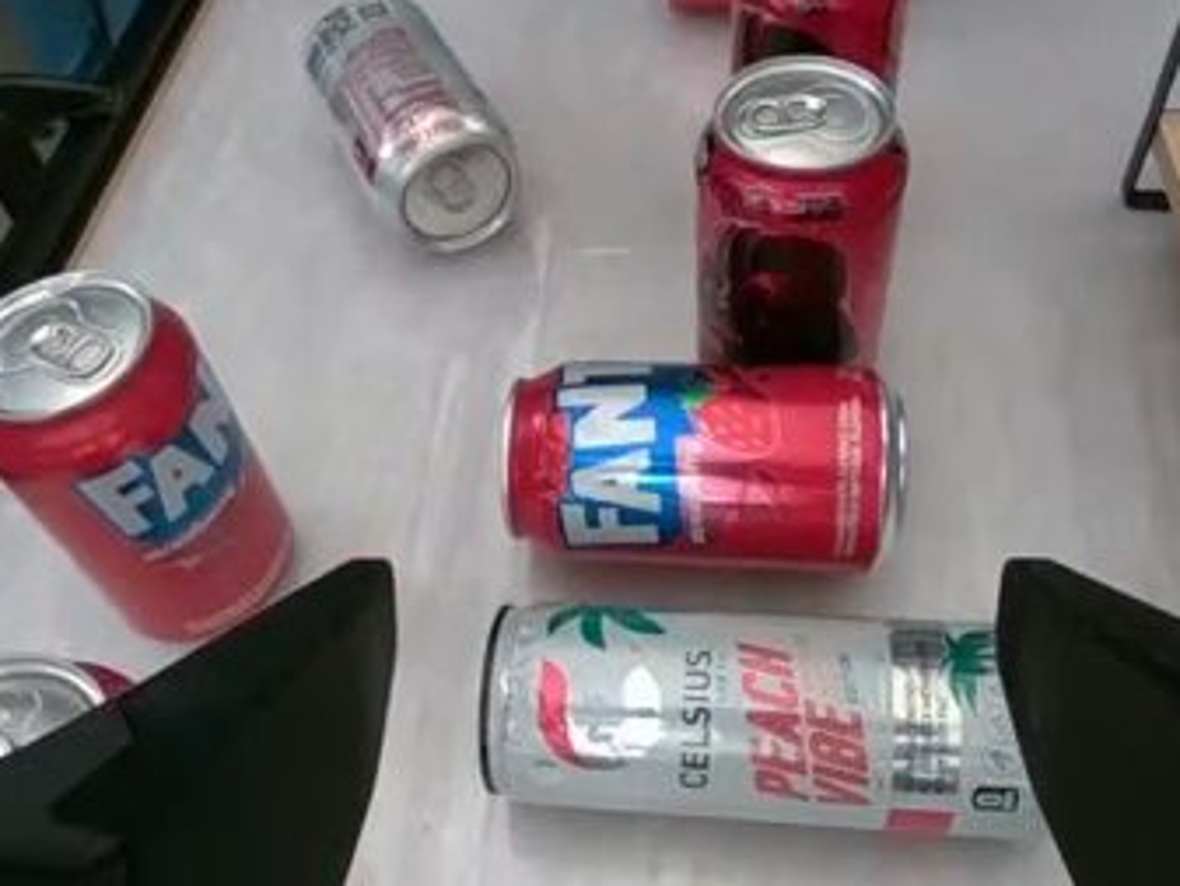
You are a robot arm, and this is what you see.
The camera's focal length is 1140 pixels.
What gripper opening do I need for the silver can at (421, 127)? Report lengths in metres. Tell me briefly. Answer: Width-wise, the silver can at (421, 127) comes in at 0.059 metres.
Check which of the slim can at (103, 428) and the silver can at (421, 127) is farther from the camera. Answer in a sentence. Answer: Checking the slim can at (103, 428) against the silver can at (421, 127), the farther from the camera turns out to be the silver can.
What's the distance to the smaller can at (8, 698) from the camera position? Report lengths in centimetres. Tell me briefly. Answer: The smaller can at (8, 698) sits 24.1 centimetres from the camera.
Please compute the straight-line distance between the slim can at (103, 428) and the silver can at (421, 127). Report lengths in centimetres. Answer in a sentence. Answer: The real-world distance between the slim can at (103, 428) and the silver can at (421, 127) is approximately 20.3 centimetres.
